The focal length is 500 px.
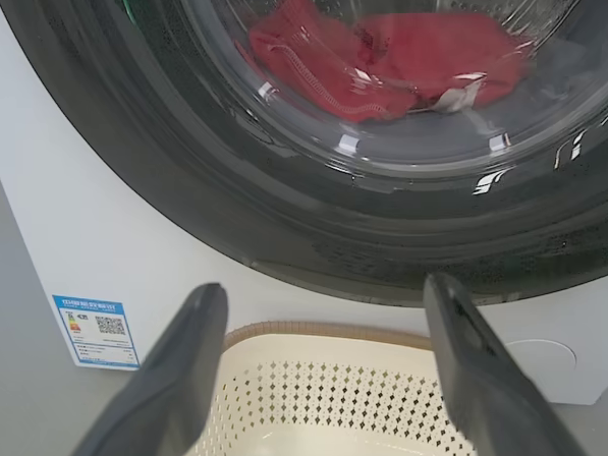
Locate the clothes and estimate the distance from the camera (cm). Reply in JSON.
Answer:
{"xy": [383, 61], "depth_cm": 39.5}

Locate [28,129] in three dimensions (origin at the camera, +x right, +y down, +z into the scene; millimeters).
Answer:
(-191, -68, 354)

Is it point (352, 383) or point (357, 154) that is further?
point (352, 383)

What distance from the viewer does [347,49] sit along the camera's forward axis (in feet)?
1.285

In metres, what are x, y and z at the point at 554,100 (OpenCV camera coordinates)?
(0.173, -0.088, 0.329)

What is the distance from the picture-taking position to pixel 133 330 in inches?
19.60

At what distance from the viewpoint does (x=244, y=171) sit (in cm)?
33.4

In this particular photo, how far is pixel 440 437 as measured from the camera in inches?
19.83

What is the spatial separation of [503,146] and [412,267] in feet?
0.357

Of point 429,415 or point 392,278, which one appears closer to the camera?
point 392,278

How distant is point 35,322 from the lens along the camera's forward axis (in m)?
0.613

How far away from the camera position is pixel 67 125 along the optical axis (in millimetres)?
349

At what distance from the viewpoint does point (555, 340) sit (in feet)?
1.540

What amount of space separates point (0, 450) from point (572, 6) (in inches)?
24.60

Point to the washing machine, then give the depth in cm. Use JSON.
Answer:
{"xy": [84, 215], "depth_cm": 40.2}

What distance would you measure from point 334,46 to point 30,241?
0.296 meters

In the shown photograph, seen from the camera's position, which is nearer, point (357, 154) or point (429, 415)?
point (357, 154)

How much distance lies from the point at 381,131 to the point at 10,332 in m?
0.495

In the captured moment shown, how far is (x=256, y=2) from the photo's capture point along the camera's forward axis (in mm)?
368
